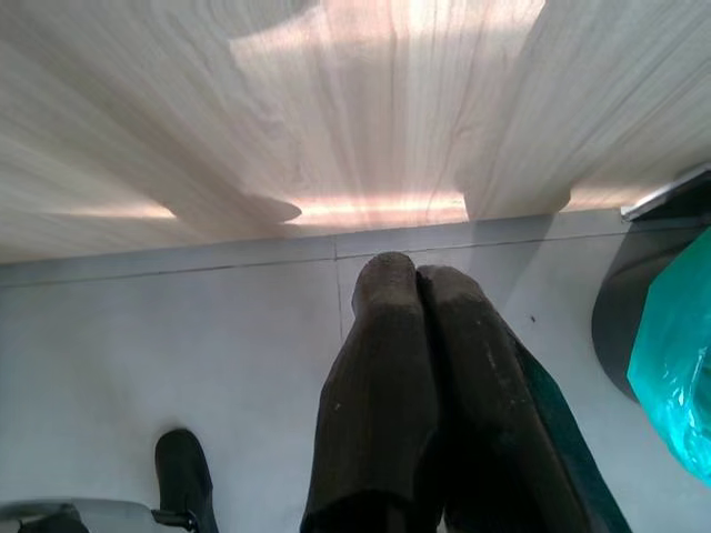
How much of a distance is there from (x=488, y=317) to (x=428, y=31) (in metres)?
0.183

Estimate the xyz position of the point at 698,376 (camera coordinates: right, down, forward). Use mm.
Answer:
(273, 97, 353)

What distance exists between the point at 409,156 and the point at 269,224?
0.842ft

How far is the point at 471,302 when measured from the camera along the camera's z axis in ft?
0.238

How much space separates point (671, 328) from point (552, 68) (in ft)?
0.874

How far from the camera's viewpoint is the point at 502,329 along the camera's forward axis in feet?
0.226

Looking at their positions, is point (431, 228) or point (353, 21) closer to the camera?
point (353, 21)

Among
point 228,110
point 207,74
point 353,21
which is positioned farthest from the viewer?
point 228,110

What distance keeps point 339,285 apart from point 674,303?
395 mm

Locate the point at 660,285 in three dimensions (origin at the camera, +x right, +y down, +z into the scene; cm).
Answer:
(28.1, 2.8, 40.9)

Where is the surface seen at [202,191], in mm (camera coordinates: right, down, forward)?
(-146, -62, 430)

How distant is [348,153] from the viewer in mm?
353

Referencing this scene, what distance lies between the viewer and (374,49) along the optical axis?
0.222 meters

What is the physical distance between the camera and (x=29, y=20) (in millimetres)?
195

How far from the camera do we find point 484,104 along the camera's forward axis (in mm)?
283

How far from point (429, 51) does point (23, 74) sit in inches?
8.29

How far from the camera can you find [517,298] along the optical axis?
61.9 cm

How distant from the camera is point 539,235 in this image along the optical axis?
2.053 ft

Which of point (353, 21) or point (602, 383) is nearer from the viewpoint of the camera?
point (353, 21)

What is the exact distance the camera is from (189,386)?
0.641 meters

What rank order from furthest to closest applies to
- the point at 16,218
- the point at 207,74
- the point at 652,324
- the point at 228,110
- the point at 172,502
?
the point at 172,502
the point at 16,218
the point at 652,324
the point at 228,110
the point at 207,74

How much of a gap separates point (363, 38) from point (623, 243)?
1.804ft

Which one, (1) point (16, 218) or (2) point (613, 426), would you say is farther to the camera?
(2) point (613, 426)
